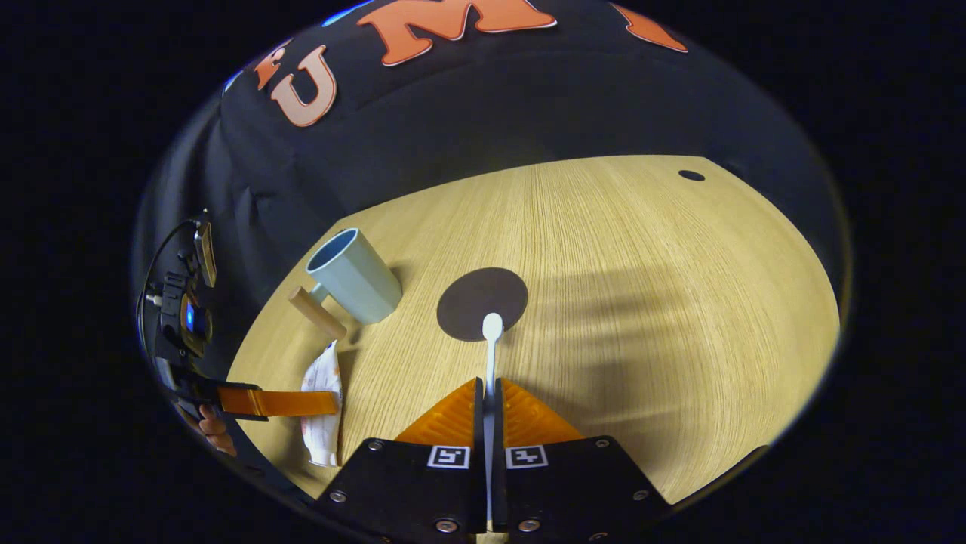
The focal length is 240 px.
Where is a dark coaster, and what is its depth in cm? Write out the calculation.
Pixel: (487, 292)
Endpoints: (439, 321), (525, 285)
Size in pixels = √((525 - 439)² + (321 - 285)²) = 93 px
True size ≈ 8.9 cm
Distance = focal length × true size / size in pixels = 240 × 8.9 / 93 = 23.0 cm
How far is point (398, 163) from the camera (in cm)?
50.8
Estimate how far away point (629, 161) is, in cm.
36.5
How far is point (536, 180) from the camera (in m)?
0.41
